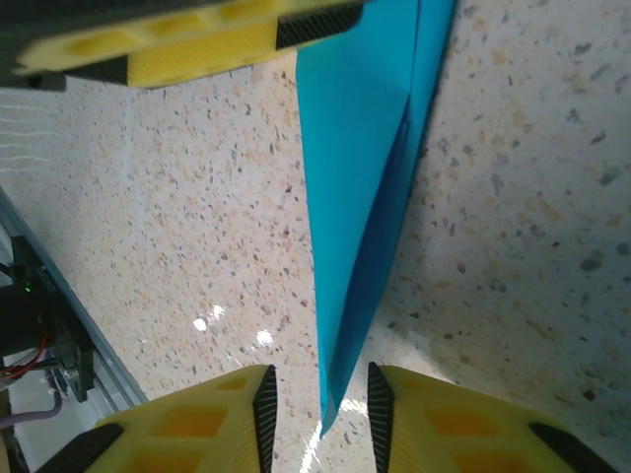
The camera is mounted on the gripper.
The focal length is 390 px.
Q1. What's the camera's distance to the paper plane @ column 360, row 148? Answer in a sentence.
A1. The distance between the lens and the paper plane @ column 360, row 148 is 10.0 cm.

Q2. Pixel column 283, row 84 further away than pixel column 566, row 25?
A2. Yes.

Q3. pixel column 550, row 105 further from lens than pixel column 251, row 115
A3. No.

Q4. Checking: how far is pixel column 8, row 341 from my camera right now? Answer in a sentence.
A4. Pixel column 8, row 341 has a depth from the camera of 32.8 cm.

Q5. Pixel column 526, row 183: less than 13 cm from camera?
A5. Yes.

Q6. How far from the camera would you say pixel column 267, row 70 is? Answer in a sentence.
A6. Looking through the camera, pixel column 267, row 70 is about 12.4 cm away.

